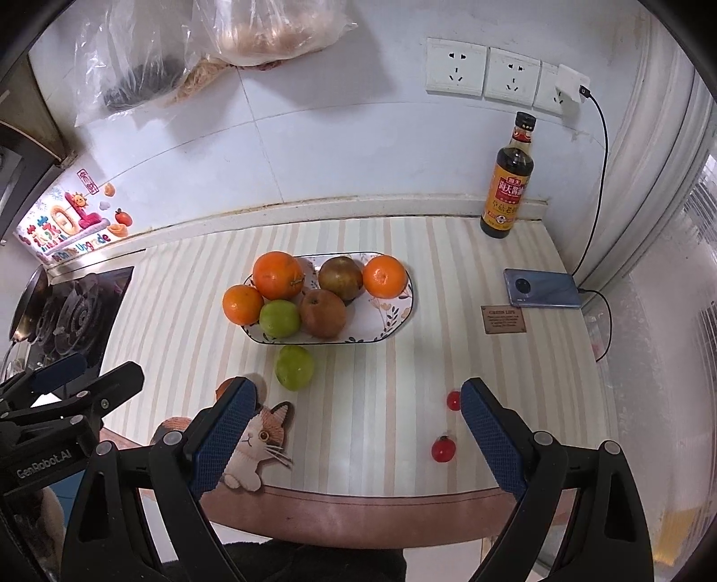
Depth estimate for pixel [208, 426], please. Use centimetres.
7.5 cm
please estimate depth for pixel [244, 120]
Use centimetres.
34.5 cm
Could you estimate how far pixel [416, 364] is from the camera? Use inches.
14.8 in
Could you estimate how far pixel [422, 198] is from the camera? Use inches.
19.1 in
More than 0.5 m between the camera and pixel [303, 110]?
No
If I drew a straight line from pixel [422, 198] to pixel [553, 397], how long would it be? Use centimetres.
41.4 cm
